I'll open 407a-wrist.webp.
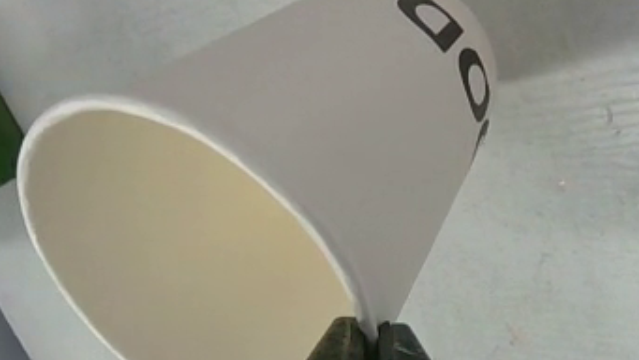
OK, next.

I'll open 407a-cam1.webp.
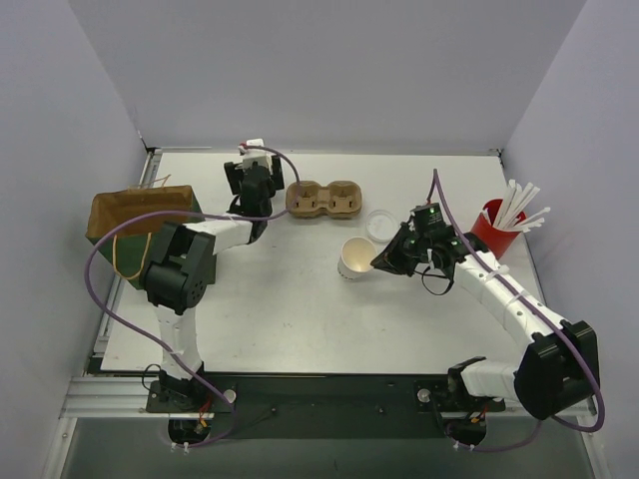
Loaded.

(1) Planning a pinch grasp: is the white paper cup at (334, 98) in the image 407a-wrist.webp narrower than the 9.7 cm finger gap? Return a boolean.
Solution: true
